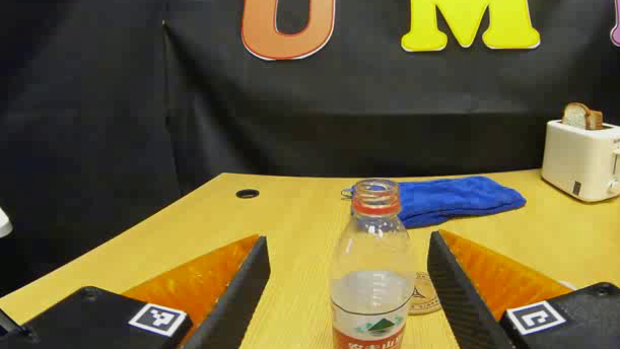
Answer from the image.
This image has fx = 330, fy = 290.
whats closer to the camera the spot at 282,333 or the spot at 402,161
The spot at 282,333.
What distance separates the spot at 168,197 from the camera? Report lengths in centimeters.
89 cm.
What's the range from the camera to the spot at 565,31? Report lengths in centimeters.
50 cm.
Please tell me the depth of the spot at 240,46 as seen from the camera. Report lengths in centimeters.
76 cm.
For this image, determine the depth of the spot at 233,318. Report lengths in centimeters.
10 cm.
